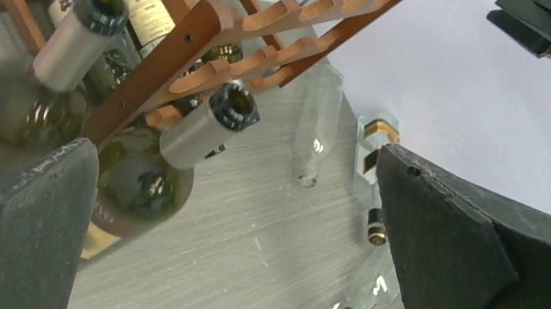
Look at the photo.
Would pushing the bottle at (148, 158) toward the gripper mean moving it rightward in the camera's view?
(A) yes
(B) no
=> A
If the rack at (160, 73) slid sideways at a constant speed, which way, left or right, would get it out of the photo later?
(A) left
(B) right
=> B
